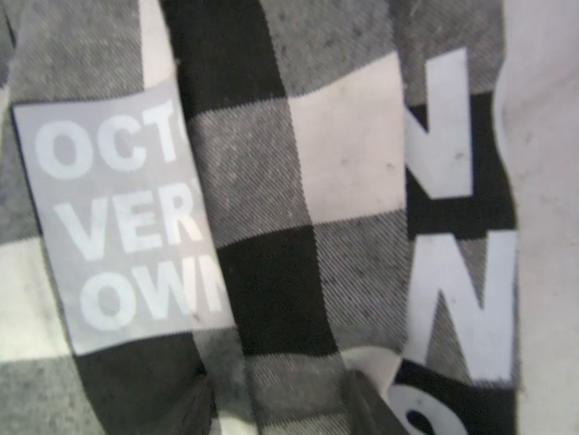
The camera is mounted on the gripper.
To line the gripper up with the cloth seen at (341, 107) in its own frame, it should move 2.1 centimetres right and 8.2 centimetres up.
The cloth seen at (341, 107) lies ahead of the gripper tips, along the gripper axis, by 3.1 centimetres.
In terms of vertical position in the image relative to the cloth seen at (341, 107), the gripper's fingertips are further down.
